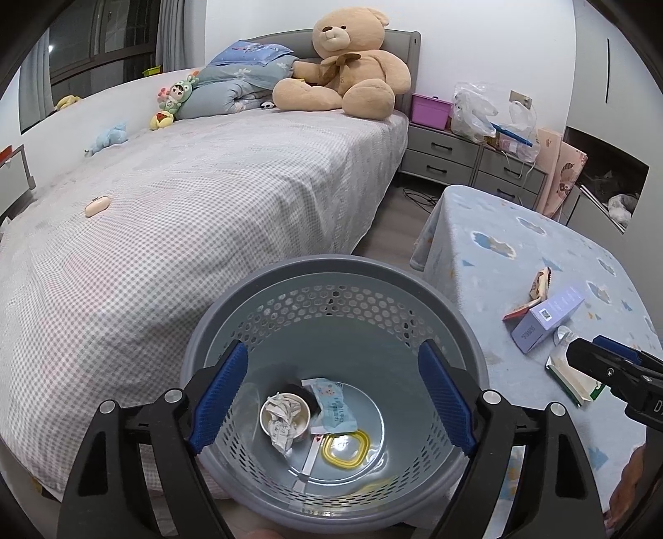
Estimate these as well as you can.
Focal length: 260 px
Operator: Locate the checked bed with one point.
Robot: (x=206, y=207)
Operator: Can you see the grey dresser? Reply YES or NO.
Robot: YES
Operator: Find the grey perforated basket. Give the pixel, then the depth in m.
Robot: (x=331, y=270), 0.288 metres
